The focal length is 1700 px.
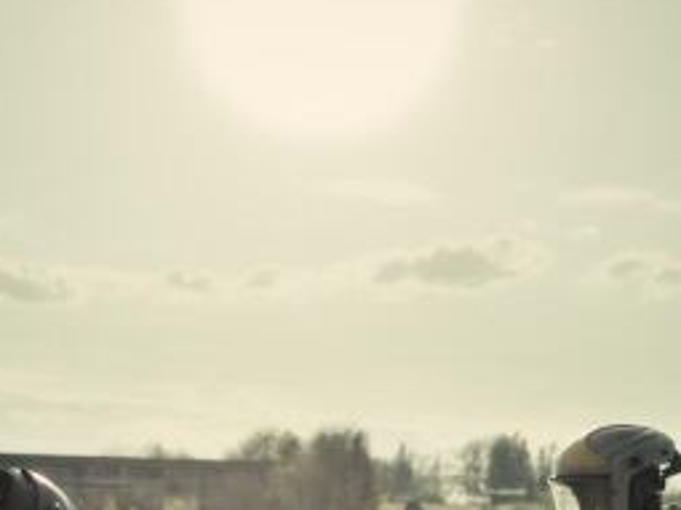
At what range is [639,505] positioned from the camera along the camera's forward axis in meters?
6.75

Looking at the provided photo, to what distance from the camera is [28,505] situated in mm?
6192

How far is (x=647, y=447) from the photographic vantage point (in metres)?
6.81

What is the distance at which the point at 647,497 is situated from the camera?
22.2 ft
